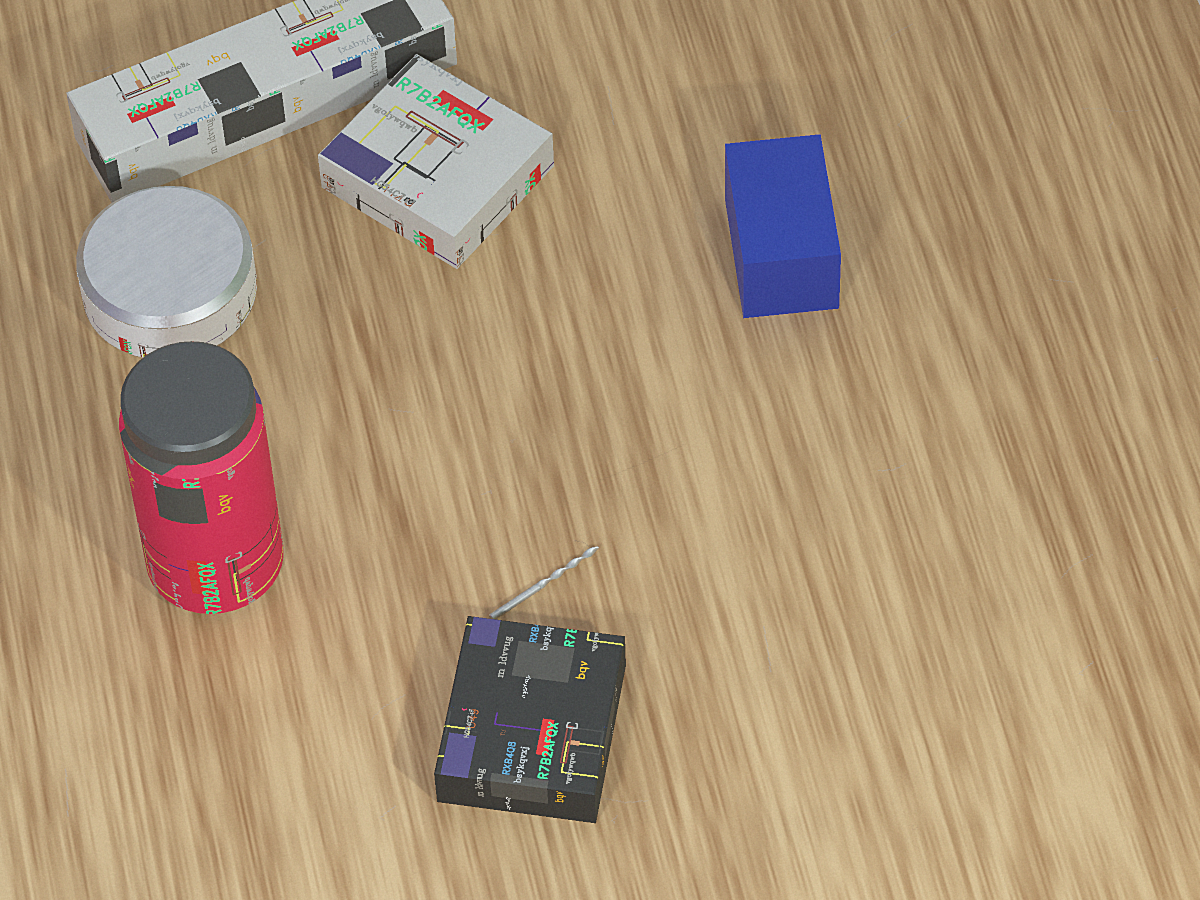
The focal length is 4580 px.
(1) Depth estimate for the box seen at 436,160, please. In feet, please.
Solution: about 7 ft
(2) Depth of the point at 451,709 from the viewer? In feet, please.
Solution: about 7 ft
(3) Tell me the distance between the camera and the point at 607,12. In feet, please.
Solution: about 8 ft
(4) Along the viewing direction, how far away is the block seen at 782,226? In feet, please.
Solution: about 7 ft
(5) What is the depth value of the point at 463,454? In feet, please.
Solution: about 7 ft
